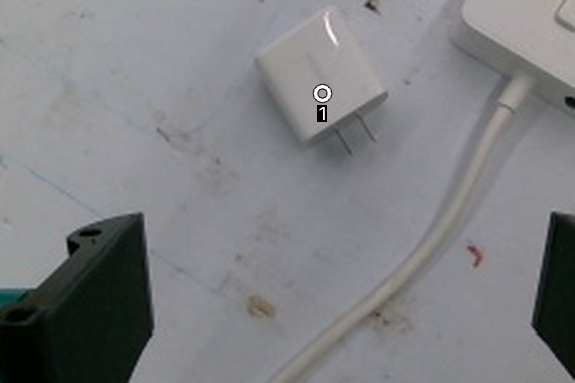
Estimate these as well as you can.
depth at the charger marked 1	25 cm
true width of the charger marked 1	4 cm
